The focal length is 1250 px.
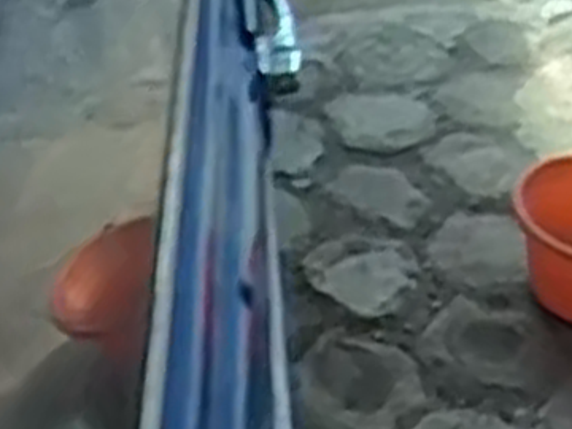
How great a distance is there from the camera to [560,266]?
1.743 metres

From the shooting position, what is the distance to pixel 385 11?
2.348m

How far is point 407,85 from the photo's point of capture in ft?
7.258

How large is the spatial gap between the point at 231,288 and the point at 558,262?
1.155 metres

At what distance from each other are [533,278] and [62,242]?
92.5 cm

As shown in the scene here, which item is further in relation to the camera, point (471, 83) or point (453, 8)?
point (453, 8)

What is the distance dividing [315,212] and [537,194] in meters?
0.384

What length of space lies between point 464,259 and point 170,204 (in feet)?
4.500

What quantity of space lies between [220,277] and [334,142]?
4.733 feet

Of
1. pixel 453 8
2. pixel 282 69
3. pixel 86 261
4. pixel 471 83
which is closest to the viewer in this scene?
pixel 282 69

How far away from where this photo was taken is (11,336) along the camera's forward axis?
233.5 centimetres

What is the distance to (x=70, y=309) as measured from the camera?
1.728 m

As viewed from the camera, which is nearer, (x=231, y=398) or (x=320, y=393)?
(x=231, y=398)

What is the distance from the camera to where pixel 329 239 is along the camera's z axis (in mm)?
1949

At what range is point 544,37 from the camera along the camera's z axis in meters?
2.239

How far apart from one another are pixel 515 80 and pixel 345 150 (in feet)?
1.109

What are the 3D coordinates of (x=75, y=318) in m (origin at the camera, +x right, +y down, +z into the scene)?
(-0.295, 0.146, 1.740)

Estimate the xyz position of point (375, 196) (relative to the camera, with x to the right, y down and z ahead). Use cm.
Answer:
(14.3, -2.9, 200.5)

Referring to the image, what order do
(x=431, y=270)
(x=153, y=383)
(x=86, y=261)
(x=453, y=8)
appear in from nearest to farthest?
(x=153, y=383), (x=86, y=261), (x=431, y=270), (x=453, y=8)

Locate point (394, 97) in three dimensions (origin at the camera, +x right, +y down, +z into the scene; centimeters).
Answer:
(18.8, -20.3, 217.8)

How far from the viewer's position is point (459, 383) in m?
1.710

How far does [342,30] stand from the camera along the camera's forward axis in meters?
2.352

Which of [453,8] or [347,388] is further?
[453,8]
